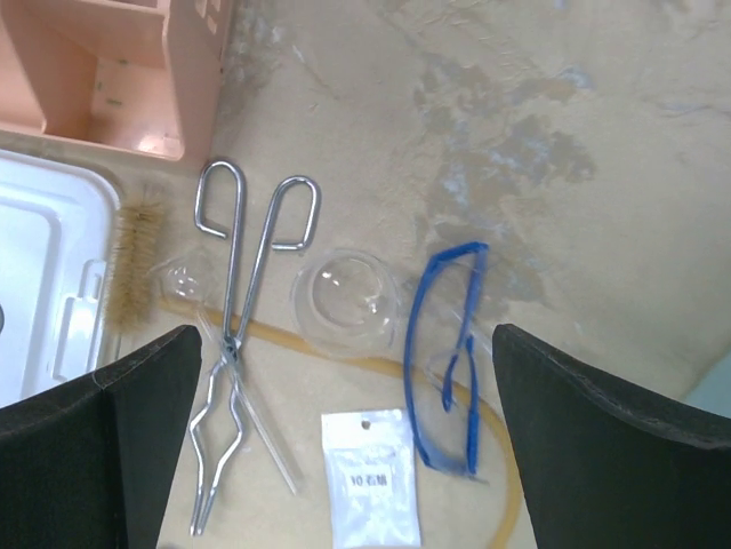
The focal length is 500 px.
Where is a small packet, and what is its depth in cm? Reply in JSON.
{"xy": [367, 437], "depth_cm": 32.7}
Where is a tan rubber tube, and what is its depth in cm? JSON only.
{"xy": [182, 308], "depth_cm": 32.8}
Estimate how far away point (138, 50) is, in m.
0.287
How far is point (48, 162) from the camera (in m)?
0.315
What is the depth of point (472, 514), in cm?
33.2
